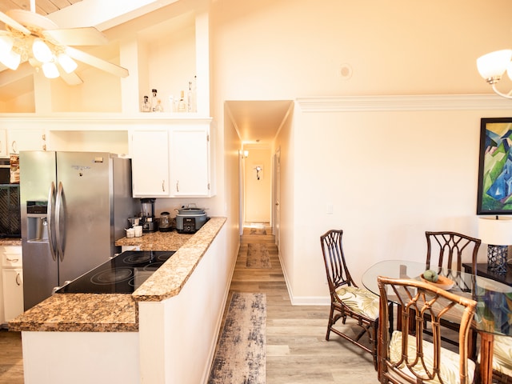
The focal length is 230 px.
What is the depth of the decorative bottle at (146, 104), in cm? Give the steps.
Edge pixels: (146, 95), (146, 112)
Real size ≈ 19.7 cm
Apparent size = 112 − 95 = 17 px
Distance = focal length × real size ÷ apparent size = 230 × 19.7 ÷ 17 = 266.5 cm
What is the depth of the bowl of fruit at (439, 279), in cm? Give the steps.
Edge pixels: (421, 273), (452, 288)
Real size ≈ 25.6 cm
Apparent size = √((452 − 421)² + (288 − 273)²) = 34 px
Distance = focal length × real size ÷ apparent size = 230 × 25.6 ÷ 34 = 173.2 cm
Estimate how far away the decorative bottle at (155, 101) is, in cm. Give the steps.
Edge pixels: (154, 88), (155, 111)
Real size ≈ 27.1 cm
Apparent size = √((155 − 154)² + (111 − 88)²) = 23 px
Distance = focal length × real size ÷ apparent size = 230 × 27.1 ÷ 23 = 271.0 cm
